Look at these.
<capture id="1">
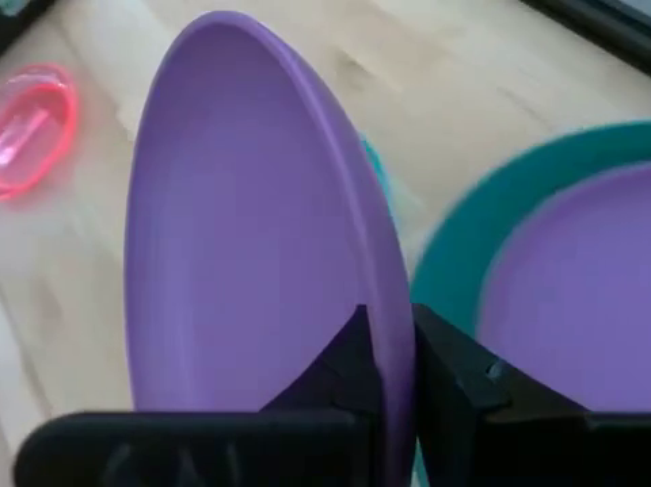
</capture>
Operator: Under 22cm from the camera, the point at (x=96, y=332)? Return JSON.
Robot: {"result": false}
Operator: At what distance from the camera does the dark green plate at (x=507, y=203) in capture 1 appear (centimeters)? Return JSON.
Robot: {"result_cm": 24.7}
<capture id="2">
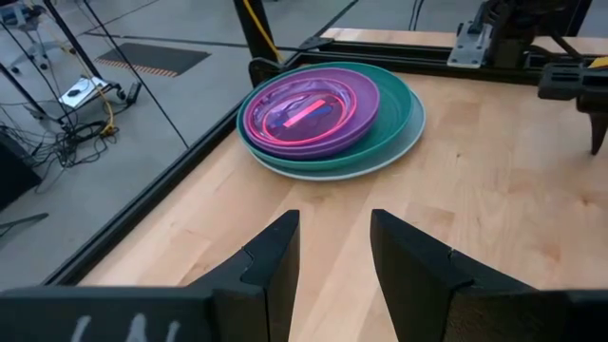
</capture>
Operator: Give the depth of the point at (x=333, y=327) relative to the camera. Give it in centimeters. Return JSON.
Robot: {"result_cm": 26.8}
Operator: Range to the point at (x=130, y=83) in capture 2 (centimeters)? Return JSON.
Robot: {"result_cm": 299.1}
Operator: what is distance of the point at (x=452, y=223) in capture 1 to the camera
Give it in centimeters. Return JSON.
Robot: {"result_cm": 24.7}
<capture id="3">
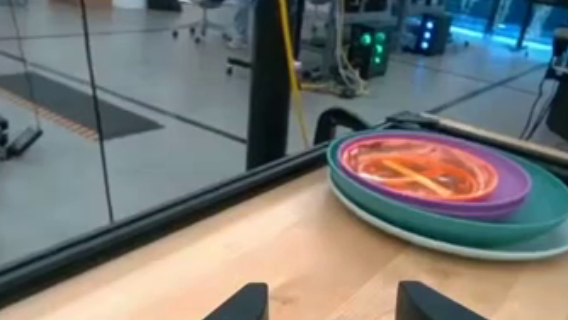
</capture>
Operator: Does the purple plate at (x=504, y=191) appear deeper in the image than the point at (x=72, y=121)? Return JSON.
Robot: {"result": false}
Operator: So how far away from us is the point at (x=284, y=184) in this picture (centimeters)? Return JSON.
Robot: {"result_cm": 60.3}
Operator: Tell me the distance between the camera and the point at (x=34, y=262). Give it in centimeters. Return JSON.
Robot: {"result_cm": 38.3}
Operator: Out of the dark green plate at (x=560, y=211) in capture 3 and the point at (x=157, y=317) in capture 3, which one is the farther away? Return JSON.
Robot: {"result": "dark green plate at (x=560, y=211) in capture 3"}
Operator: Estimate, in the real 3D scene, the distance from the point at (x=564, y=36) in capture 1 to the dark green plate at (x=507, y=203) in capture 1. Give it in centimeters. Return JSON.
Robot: {"result_cm": 14.6}
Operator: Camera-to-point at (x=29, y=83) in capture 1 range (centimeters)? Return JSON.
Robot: {"result_cm": 49.9}
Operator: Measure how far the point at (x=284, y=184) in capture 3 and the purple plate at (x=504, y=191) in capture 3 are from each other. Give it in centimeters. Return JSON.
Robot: {"result_cm": 22.4}
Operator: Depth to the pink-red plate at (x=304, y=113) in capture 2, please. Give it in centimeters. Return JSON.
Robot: {"result_cm": 44.6}
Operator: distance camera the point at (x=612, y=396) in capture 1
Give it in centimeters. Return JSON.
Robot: {"result_cm": 21.3}
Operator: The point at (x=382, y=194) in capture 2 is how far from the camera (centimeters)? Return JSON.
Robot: {"result_cm": 36.3}
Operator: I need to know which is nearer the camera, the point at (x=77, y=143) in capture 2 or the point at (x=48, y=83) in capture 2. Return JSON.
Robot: {"result": "point at (x=77, y=143) in capture 2"}
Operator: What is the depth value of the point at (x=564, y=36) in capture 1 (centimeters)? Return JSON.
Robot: {"result_cm": 29.8}
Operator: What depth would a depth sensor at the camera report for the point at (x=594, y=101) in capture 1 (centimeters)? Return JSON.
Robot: {"result_cm": 27.8}
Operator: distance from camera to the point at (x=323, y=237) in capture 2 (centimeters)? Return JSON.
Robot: {"result_cm": 33.5}
